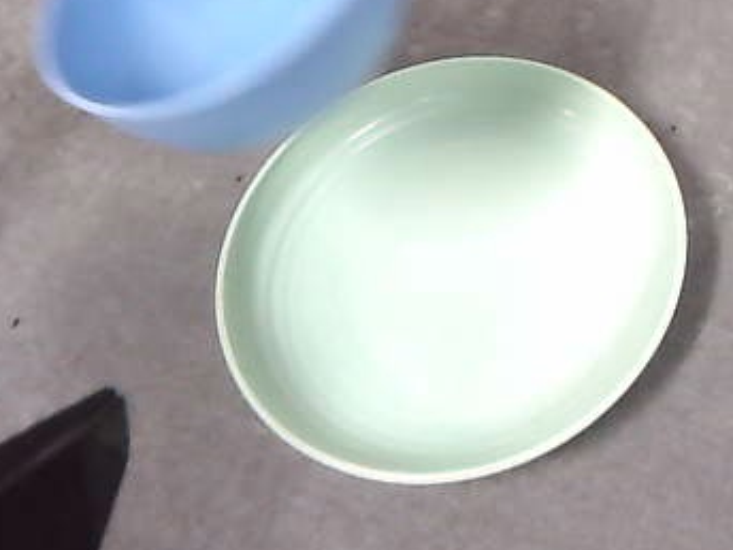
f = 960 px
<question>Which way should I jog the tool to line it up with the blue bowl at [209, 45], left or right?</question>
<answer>left</answer>
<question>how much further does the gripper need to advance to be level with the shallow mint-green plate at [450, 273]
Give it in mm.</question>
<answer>around 268 mm</answer>
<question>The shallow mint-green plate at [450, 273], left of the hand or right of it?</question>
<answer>left</answer>
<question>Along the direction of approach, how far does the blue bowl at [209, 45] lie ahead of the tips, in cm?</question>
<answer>around 26.5 cm</answer>
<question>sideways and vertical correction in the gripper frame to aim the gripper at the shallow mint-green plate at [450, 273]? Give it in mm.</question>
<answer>13 mm to the left / 113 mm down</answer>
